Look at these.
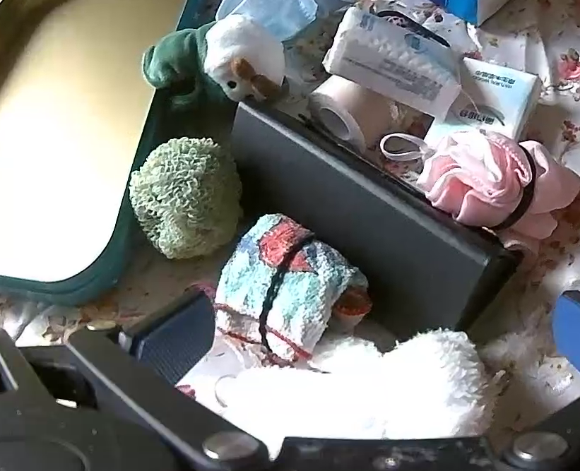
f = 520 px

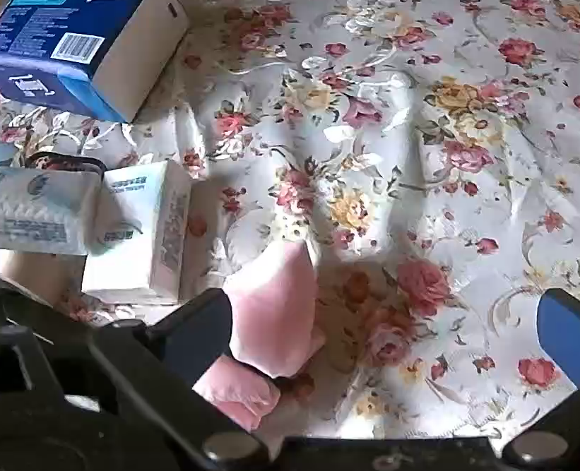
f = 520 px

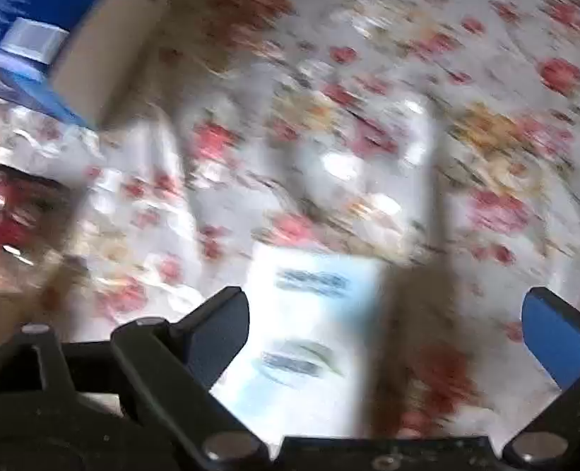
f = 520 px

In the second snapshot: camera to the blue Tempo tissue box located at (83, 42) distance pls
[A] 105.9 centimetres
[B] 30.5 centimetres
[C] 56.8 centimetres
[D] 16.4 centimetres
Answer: [B]
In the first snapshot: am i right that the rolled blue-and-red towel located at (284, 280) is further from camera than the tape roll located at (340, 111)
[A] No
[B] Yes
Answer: [A]
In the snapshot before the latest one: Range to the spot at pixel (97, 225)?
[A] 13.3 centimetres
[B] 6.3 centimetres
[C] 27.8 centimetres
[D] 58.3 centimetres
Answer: [C]
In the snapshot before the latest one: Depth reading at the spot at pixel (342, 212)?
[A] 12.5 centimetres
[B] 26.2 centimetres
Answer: [B]
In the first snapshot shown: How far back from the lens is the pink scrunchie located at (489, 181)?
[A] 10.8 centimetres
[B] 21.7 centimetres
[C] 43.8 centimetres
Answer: [B]
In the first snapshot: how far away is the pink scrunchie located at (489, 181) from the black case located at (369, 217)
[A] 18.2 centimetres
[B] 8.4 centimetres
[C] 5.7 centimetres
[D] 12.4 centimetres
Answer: [C]
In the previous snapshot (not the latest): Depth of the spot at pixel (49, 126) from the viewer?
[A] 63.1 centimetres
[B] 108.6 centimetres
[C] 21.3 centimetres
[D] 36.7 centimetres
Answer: [D]
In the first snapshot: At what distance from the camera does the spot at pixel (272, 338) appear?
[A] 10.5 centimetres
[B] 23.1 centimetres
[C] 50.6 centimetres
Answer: [B]
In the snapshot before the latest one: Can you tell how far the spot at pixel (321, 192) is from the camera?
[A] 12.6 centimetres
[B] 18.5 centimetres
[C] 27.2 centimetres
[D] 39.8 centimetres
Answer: [C]
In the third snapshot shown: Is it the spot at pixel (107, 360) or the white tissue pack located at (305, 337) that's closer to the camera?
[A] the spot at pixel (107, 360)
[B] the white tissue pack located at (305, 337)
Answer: [A]
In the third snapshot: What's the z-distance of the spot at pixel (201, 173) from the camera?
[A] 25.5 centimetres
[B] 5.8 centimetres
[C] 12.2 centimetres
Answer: [A]
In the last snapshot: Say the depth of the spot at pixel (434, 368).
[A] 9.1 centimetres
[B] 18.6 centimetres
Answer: [B]
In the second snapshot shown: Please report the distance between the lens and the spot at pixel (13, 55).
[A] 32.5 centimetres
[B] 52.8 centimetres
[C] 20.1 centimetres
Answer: [A]
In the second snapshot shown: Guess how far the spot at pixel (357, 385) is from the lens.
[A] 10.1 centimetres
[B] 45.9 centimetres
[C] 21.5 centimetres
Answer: [C]
